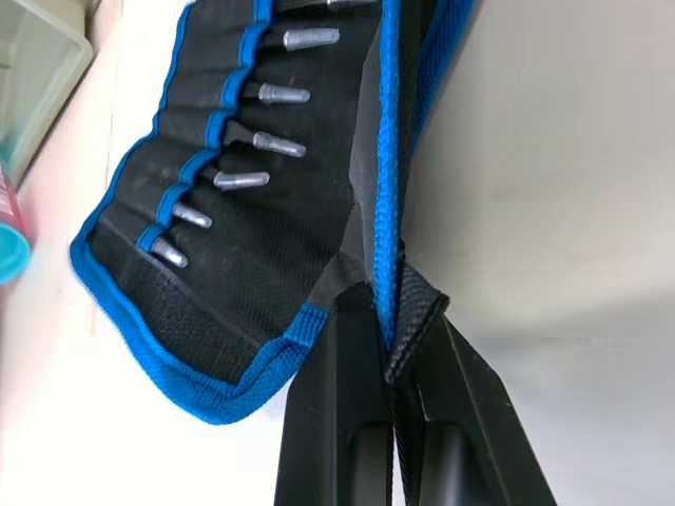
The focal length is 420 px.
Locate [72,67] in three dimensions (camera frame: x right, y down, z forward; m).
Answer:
(-0.224, -0.156, 0.345)

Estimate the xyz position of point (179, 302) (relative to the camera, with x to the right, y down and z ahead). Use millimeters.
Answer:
(-56, 17, 147)

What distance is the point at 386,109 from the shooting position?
95mm

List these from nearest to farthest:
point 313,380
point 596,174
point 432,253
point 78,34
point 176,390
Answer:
point 313,380, point 596,174, point 432,253, point 176,390, point 78,34

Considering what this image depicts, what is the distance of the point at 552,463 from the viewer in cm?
7.8

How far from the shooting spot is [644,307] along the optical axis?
75 mm

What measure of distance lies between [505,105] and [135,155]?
0.564 feet

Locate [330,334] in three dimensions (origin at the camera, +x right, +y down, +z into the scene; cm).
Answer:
(-0.1, 1.4, 7.0)

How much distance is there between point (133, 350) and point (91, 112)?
0.25 m

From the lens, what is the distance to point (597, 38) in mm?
90

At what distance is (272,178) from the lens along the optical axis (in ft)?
0.48

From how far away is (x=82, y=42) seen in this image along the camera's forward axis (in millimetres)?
334

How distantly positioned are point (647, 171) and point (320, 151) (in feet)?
0.30

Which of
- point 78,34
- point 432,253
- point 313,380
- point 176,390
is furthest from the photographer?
point 78,34

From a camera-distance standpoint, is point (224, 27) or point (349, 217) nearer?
point (349, 217)

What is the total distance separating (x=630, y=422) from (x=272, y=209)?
0.11m

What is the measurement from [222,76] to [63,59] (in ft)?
0.86

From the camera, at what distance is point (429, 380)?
6.5cm

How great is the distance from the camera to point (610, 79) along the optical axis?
3.41 inches

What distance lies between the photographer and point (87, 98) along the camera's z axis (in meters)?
0.33

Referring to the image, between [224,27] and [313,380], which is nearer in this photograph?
[313,380]

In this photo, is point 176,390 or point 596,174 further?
point 176,390

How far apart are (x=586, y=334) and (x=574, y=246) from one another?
0.059 ft
